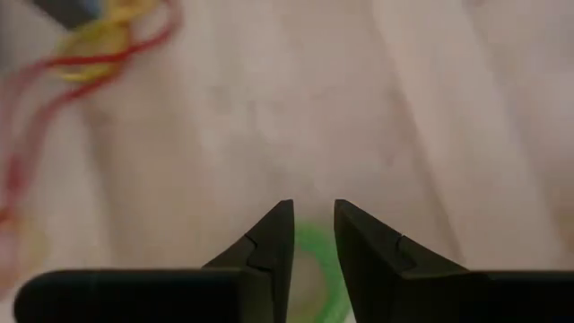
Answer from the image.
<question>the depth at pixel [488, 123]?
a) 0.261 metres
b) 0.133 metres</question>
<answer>b</answer>
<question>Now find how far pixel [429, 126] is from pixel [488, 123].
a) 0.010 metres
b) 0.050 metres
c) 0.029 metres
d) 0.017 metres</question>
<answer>c</answer>
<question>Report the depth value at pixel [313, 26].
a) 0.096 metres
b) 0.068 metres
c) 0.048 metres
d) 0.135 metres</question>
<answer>d</answer>
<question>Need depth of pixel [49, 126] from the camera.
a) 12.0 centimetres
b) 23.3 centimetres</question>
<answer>a</answer>
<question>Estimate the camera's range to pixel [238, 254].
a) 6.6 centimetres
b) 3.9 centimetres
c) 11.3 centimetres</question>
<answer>a</answer>
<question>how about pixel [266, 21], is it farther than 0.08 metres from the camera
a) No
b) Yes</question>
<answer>b</answer>
